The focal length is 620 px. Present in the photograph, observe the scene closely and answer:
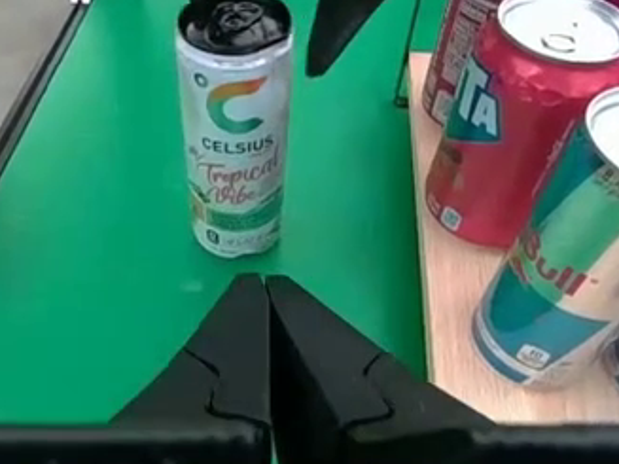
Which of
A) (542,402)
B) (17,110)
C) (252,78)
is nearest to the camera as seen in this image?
(252,78)

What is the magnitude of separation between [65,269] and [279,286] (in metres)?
0.308

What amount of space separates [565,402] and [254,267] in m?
0.178

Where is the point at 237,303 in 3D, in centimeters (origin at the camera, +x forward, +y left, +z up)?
(9.1, 1.1, -1.1)

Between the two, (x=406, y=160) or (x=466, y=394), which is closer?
(x=466, y=394)

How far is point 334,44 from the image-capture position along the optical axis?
0.253 metres

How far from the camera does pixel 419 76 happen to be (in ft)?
1.468

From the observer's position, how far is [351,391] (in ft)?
0.223

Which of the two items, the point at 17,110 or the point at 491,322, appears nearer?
the point at 491,322

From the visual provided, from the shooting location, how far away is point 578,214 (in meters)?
0.226

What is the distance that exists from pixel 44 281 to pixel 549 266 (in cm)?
27.9

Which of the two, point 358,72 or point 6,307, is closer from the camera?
point 6,307

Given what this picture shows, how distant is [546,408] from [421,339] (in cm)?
8.2

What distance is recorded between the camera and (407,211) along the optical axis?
428mm

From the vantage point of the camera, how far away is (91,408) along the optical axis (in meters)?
0.320

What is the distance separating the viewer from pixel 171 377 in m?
0.068

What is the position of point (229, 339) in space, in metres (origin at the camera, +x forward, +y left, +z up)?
(0.078, 0.010, -0.014)

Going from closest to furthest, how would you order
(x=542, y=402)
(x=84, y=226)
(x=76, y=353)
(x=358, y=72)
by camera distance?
1. (x=542, y=402)
2. (x=76, y=353)
3. (x=84, y=226)
4. (x=358, y=72)

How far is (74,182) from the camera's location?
416mm

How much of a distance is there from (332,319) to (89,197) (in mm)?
358

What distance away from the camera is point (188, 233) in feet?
1.303

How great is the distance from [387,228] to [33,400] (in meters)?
0.241

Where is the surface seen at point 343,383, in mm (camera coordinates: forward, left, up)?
(70, -3, -17)
